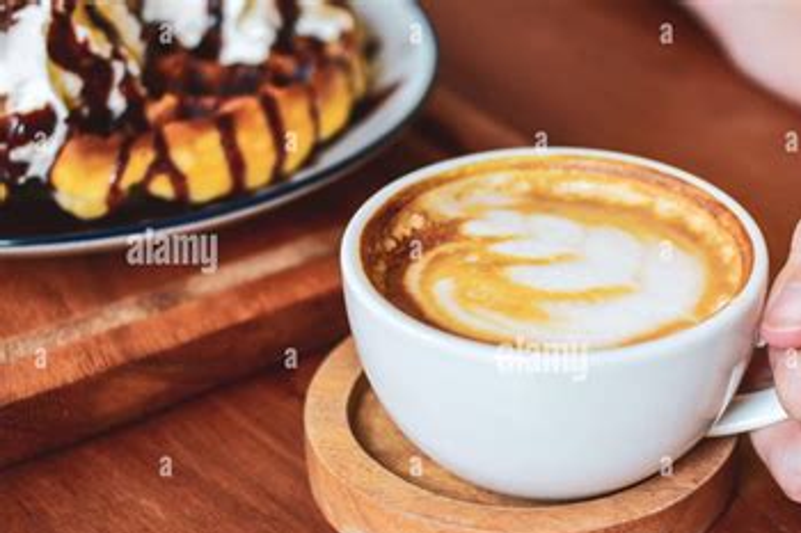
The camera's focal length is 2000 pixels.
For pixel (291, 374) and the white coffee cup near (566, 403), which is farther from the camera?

Pixel (291, 374)

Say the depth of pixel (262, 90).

Approximately 62.7 cm

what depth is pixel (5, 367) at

Approximately 55.2 cm

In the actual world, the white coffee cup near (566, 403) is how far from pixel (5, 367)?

Approximately 16.6 cm

